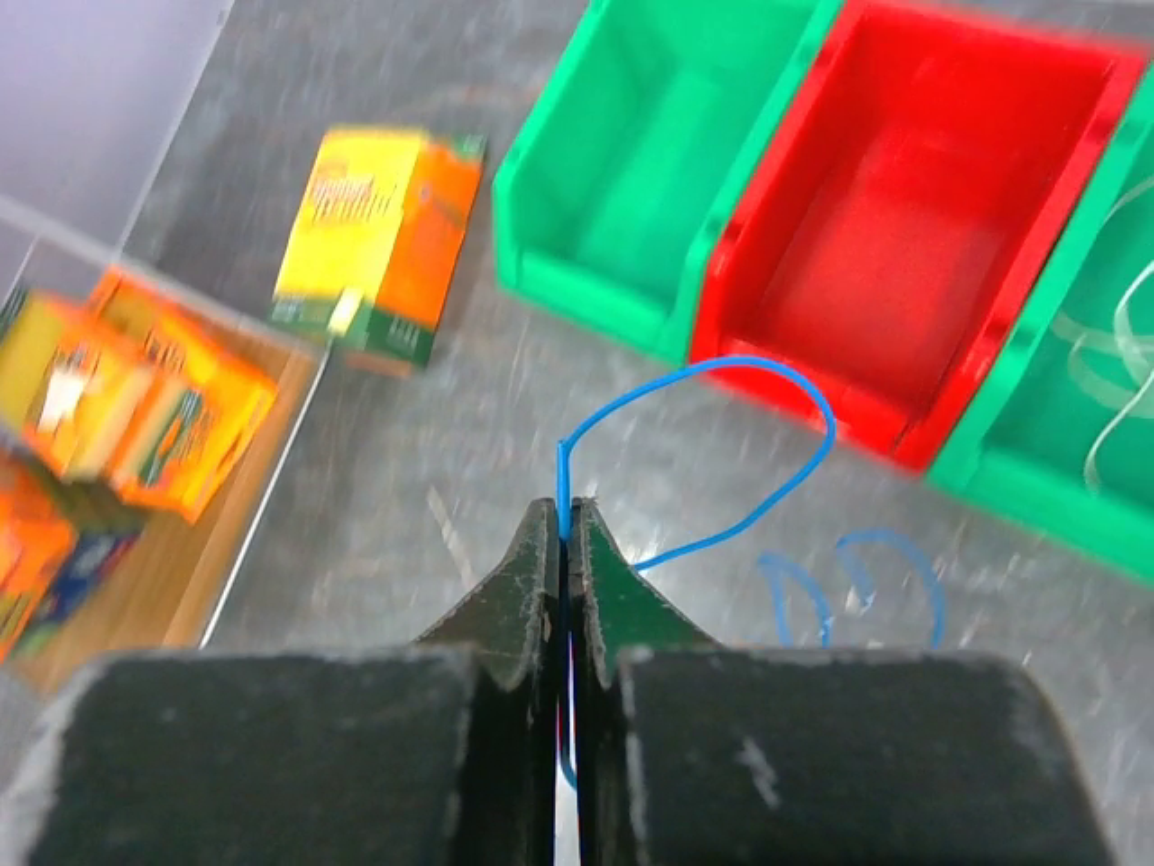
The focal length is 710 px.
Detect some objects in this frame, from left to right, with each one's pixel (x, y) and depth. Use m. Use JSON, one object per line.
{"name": "cardboard box", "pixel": [71, 386], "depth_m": 0.387}
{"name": "cardboard box", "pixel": [166, 590], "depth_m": 0.460}
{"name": "cardboard box", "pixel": [192, 428], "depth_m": 0.434}
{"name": "cardboard box", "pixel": [375, 240], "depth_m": 0.388}
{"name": "green plastic bin", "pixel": [615, 193], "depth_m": 0.417}
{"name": "red plastic bin", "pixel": [911, 197], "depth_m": 0.362}
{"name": "green plastic bin", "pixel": [1057, 439], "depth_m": 0.318}
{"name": "white cable", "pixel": [1133, 349], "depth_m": 0.314}

